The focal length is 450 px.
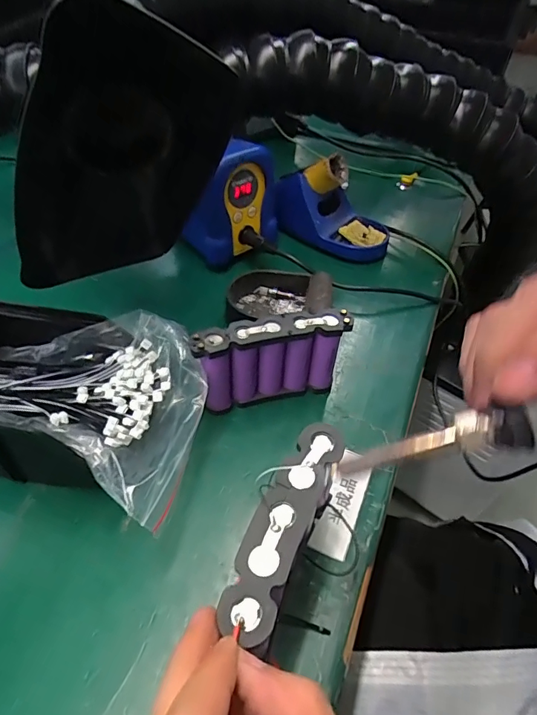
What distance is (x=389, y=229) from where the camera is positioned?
54.6 centimetres

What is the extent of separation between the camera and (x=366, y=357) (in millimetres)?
414

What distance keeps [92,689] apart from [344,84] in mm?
548

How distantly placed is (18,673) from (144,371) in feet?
0.587

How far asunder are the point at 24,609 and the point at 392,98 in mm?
560

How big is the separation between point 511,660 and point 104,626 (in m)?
0.300

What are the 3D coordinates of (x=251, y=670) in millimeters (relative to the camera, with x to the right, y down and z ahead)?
(-6, 108, 153)

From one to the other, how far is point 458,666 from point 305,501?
24.6 centimetres

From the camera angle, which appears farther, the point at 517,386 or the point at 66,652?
the point at 66,652

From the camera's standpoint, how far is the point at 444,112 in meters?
0.501

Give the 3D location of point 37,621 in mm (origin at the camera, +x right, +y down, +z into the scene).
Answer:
(-133, 151, 256)

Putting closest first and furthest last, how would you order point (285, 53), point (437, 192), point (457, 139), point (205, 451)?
point (205, 451)
point (285, 53)
point (457, 139)
point (437, 192)

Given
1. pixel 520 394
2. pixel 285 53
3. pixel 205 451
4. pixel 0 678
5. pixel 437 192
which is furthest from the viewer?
pixel 437 192

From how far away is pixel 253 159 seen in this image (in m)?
0.445

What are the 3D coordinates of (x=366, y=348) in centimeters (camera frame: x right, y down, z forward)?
(9.3, -0.8, 42.4)

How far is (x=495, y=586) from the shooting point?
0.460 m

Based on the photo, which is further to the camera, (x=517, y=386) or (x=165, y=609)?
(x=165, y=609)

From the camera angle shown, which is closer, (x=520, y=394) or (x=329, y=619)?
(x=520, y=394)

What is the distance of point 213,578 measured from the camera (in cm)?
27.4

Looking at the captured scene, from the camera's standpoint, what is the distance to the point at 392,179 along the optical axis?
2.287 feet

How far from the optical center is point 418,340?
435mm

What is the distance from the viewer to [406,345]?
0.430 meters

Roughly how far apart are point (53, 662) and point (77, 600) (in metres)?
0.031
